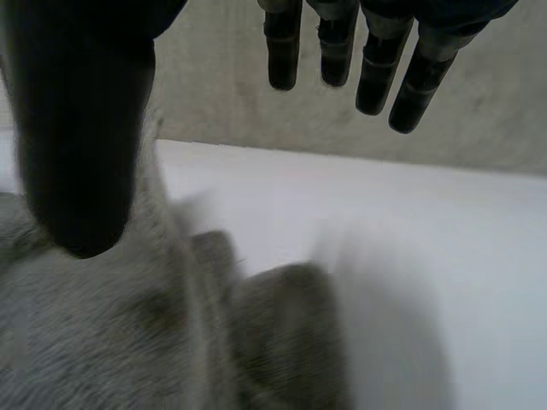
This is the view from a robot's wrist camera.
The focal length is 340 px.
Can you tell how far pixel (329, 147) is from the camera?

0.605 m

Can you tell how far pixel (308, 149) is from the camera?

0.619 m

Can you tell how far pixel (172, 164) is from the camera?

0.553 m

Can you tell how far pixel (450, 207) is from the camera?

0.401 m

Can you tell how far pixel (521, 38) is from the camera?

0.464 m

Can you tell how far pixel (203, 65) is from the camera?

0.622 m

